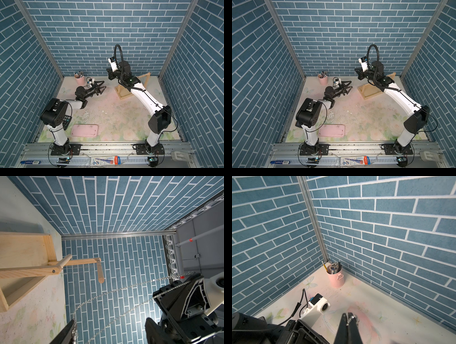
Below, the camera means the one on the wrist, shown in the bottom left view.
- measured depth of the stand at (23, 249): 304 mm
- lens-to-point (22, 306) distance: 271 mm
- distance camera to point (55, 194): 385 mm
